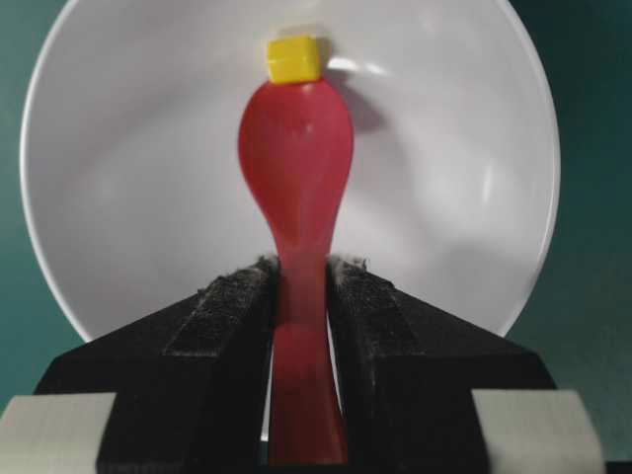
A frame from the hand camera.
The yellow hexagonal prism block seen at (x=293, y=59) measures 0.6 inches across.
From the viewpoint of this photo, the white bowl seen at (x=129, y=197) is 8.3 inches away.
